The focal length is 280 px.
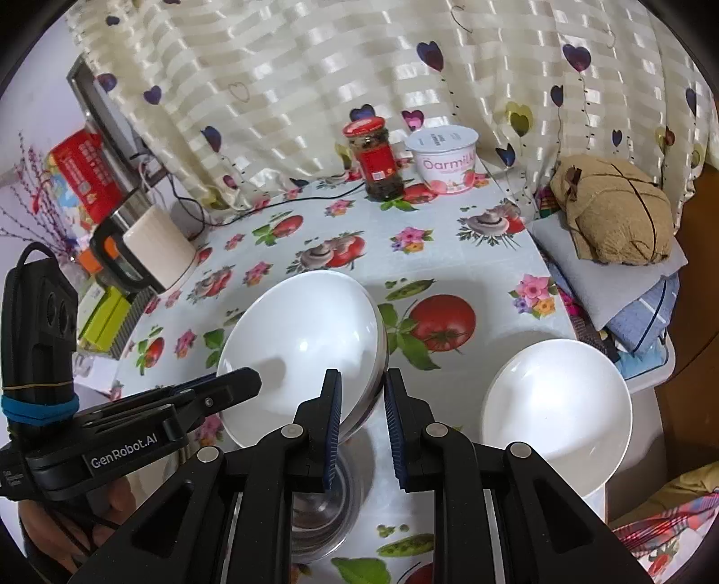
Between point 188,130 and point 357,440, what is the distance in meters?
0.69

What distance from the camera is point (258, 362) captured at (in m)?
0.18

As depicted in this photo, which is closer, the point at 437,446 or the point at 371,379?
the point at 437,446

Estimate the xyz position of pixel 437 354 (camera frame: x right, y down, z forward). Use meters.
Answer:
(0.074, 0.045, 0.248)

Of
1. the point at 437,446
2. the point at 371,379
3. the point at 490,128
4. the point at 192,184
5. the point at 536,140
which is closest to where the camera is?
the point at 437,446

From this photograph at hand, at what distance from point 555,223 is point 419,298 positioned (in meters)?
0.42

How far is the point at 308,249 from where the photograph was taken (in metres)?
0.42

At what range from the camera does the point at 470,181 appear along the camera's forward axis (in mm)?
380

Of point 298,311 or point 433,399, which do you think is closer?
point 298,311

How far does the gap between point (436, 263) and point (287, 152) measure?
394 mm

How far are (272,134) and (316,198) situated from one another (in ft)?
0.53

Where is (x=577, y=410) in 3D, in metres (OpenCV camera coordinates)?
(0.164, 0.078, 0.148)

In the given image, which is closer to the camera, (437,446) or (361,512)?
(437,446)

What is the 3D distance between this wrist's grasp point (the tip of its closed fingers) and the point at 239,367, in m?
0.09

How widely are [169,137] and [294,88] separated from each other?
0.957 ft

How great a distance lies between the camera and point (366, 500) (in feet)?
0.61

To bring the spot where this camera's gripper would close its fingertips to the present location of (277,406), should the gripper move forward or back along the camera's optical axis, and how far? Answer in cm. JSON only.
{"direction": "forward", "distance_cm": 4.0}

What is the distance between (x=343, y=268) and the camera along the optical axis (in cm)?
36.3

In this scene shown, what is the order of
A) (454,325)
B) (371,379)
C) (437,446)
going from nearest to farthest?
(437,446) < (371,379) < (454,325)

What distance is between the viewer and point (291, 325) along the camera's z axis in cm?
18.6

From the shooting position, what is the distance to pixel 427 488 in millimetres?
66

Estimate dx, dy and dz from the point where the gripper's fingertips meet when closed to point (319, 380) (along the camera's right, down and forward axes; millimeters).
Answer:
(-27, 13, 49)

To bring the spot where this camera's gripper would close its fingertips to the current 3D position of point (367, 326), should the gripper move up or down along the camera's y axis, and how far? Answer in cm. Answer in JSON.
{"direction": "up", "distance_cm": 2.5}

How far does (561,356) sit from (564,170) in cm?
48.9

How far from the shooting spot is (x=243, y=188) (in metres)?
0.56

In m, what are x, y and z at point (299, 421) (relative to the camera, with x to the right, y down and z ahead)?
(-0.020, 0.039, 0.086)

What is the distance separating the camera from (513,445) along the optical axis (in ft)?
0.22
